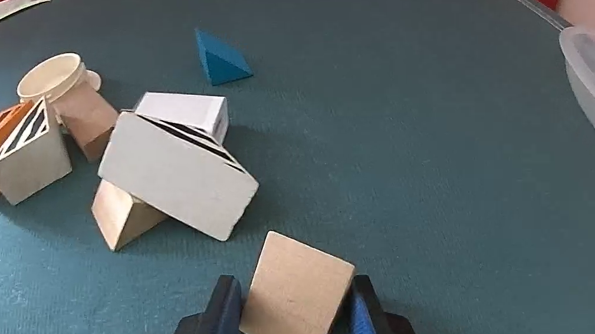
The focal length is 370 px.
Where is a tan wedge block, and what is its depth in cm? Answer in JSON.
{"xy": [296, 298], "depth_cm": 11.2}
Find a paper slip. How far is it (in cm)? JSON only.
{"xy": [19, 1], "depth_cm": 37.3}
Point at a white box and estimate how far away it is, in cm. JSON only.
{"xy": [190, 113], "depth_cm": 16.2}
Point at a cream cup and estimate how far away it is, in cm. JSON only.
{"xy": [54, 80], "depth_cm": 19.8}
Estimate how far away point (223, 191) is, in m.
0.135
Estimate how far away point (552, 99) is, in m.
0.217
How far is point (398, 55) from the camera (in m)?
0.238
